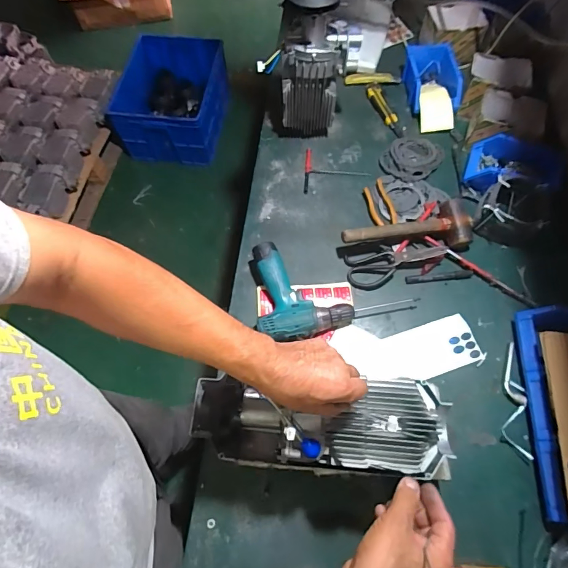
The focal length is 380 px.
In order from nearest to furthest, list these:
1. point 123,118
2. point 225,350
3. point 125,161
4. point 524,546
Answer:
point 225,350 → point 524,546 → point 123,118 → point 125,161

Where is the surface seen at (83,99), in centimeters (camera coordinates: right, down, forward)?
(-90.4, -83.4, 171.6)

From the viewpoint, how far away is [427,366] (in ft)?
2.342

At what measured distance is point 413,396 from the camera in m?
0.517

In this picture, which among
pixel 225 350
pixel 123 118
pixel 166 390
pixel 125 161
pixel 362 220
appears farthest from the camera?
pixel 125 161

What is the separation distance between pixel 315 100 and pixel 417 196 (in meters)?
0.320

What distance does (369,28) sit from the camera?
3.483 feet

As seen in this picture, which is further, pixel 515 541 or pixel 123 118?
pixel 123 118

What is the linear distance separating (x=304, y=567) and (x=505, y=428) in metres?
0.409

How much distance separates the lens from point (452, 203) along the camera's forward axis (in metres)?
0.812

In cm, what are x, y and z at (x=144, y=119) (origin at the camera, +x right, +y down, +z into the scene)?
(-61.5, -72.3, 167.1)

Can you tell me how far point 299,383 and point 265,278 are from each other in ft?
1.133

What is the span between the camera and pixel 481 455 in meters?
0.650

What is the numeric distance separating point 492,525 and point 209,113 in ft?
5.515

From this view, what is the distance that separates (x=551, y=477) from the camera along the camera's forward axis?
60.3cm

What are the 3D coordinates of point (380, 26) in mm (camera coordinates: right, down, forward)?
(267, -716, 1056)

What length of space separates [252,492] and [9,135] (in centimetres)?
184.3

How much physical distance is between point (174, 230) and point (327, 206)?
1.056 m

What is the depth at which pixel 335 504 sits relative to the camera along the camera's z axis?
0.619 m

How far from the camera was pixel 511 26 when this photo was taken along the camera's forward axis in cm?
87.6

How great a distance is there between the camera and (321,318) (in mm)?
712

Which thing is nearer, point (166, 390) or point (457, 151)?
point (457, 151)
